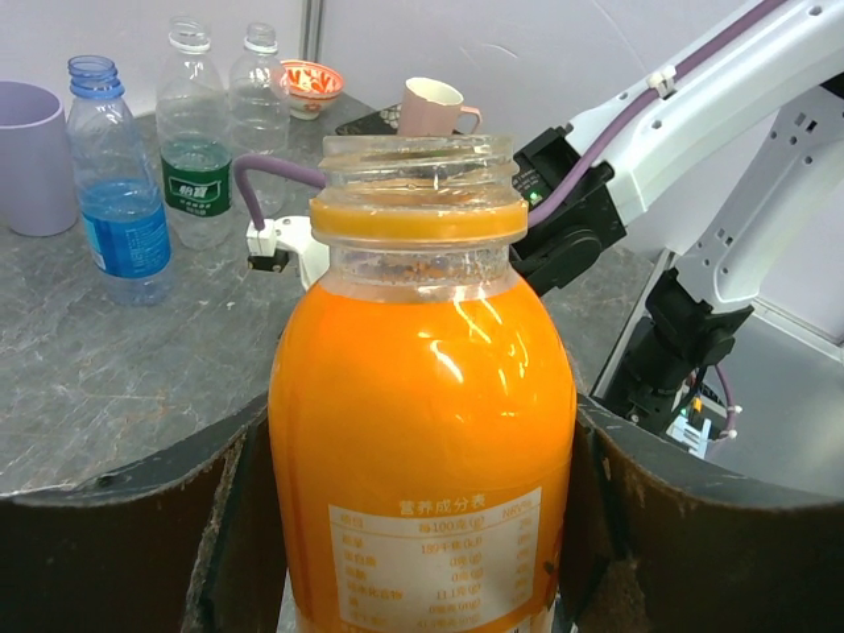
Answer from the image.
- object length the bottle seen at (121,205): 217 mm
